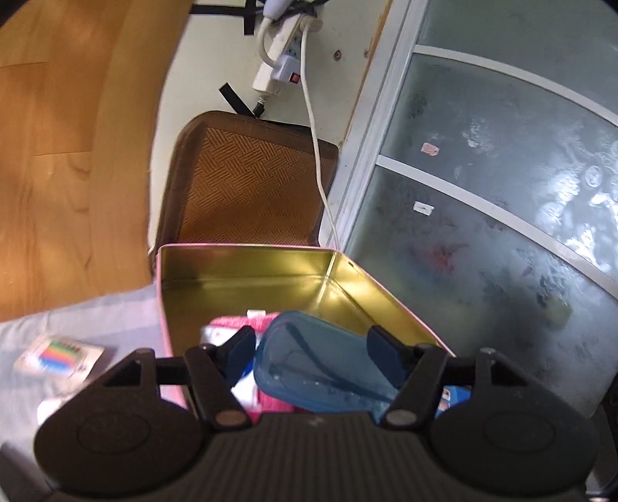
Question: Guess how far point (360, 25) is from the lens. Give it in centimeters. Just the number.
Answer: 45.9

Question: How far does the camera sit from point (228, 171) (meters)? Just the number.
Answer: 0.423

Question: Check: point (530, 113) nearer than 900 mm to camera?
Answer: Yes.

